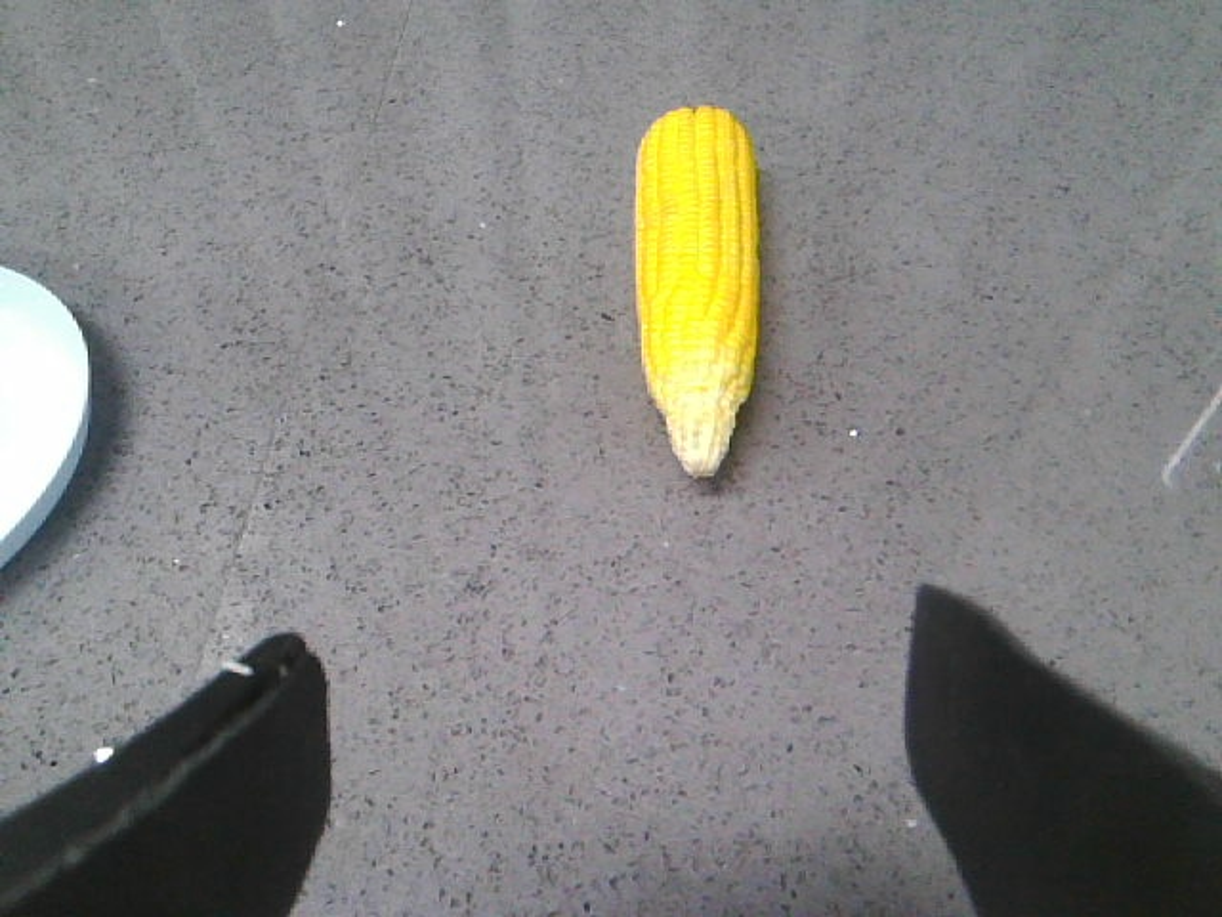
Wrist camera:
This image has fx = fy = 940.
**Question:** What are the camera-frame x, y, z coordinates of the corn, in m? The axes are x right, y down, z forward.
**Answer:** 0.036, -0.083, 0.360

